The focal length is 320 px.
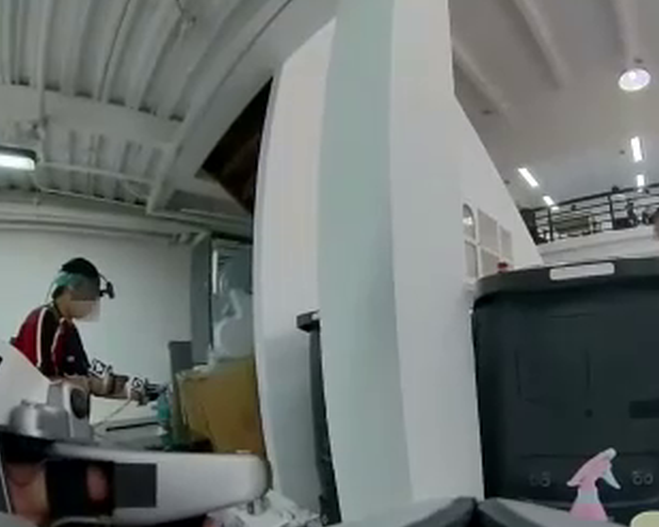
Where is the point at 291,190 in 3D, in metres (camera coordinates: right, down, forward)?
(-0.182, -0.334, 1.613)

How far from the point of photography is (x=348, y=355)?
0.58 metres

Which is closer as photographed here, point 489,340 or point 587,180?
point 489,340

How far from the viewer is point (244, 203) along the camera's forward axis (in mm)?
3087

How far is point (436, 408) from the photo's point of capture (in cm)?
50.9

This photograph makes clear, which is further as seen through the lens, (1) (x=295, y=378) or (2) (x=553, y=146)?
(2) (x=553, y=146)

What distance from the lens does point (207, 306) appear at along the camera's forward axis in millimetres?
2215

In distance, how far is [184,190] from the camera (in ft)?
10.69

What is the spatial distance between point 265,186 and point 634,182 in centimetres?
623.3

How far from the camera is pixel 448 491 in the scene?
476 millimetres

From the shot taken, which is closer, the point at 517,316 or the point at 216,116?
the point at 517,316

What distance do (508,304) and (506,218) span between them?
99.72 inches

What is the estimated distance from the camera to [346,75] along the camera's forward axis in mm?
735

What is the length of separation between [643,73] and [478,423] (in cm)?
576.6

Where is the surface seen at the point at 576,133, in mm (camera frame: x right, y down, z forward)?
(3972, -2570, 4509)

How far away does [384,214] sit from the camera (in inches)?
21.91

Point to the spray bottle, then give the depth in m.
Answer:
(591,483), 0.286 m

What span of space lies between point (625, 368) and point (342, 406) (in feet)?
1.93
